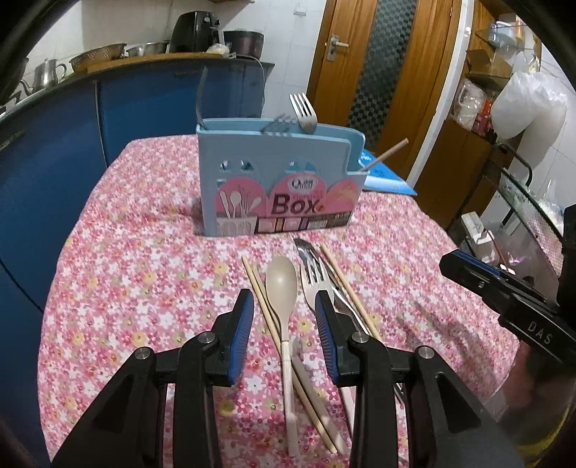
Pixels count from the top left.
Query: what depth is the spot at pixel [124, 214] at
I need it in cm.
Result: 22.1 cm.
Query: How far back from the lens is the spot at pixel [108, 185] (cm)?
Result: 25.4 cm.
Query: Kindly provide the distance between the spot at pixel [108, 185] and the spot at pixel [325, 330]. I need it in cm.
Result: 36.1 cm.
